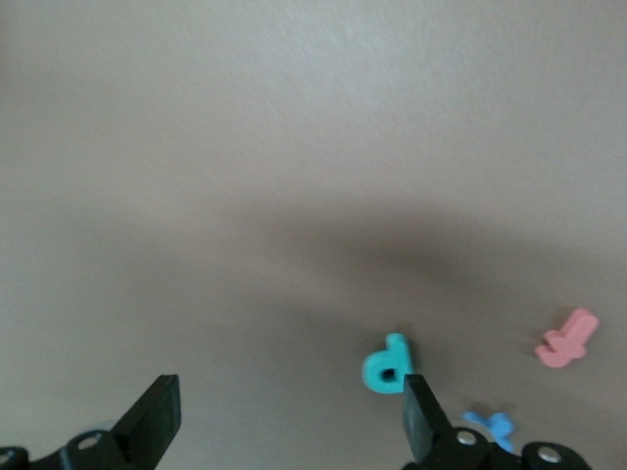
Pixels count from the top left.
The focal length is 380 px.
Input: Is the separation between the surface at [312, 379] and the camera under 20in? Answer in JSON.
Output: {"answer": true}
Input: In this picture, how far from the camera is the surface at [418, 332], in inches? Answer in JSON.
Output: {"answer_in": 8.1}
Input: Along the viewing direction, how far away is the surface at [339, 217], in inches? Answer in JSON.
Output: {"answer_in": 7.7}
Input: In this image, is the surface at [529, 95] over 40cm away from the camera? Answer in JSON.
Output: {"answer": false}
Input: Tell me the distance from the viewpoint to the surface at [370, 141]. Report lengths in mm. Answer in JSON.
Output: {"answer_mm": 183}
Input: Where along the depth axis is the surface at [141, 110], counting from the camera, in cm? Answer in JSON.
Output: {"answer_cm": 19.3}
